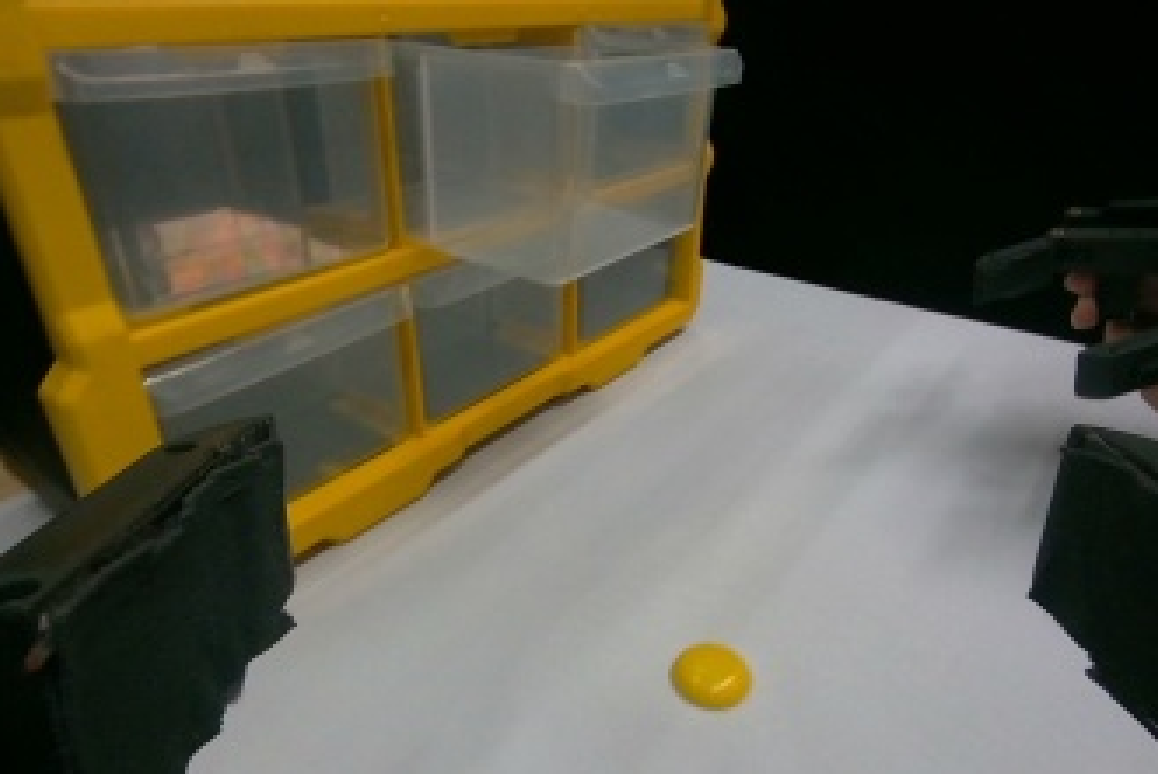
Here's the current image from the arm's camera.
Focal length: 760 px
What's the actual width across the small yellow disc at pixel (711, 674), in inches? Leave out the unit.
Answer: 1.0
